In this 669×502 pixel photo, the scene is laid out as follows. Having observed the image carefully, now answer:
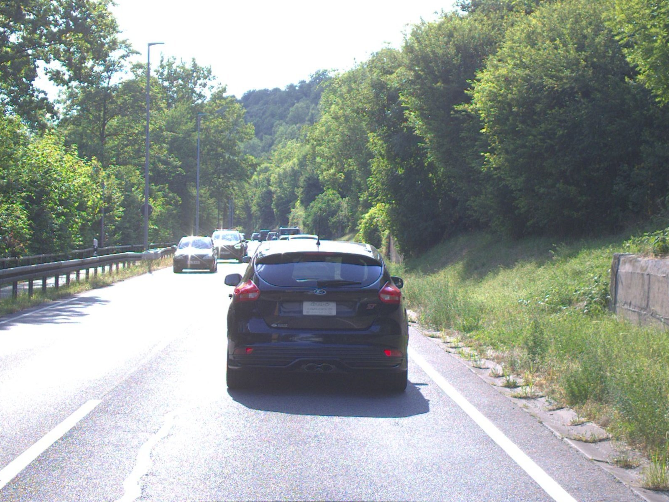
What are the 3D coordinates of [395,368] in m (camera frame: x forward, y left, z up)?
(13.25, -0.56, -1.08)

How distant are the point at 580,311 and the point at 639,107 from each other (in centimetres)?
999

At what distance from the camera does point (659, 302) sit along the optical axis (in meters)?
18.5

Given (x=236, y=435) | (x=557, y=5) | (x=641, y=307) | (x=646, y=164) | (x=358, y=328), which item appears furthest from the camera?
(x=557, y=5)

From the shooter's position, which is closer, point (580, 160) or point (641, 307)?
point (641, 307)

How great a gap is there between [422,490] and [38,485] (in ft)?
7.57

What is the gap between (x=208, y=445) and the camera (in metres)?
10.3

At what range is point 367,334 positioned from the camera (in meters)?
13.2

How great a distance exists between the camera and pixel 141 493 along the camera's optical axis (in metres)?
8.42

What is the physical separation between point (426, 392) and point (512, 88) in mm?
21919

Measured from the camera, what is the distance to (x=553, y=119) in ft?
108

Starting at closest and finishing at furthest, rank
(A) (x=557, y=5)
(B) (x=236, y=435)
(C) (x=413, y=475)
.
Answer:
(C) (x=413, y=475) → (B) (x=236, y=435) → (A) (x=557, y=5)

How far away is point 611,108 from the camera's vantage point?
30.7m

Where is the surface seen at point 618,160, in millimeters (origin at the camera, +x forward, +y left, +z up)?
(31254, -6169, 1957)

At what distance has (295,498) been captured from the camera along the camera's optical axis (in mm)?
8209

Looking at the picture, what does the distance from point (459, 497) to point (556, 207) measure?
26555 millimetres

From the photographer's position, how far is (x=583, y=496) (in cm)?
855

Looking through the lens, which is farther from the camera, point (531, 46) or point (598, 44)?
point (531, 46)

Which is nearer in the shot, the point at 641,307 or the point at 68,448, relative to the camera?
the point at 68,448

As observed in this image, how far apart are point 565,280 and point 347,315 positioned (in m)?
13.0

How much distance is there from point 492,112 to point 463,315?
50.1 feet

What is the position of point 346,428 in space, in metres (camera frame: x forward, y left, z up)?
(11.30, -0.10, -1.39)

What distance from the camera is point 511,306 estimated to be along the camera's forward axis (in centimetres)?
2497
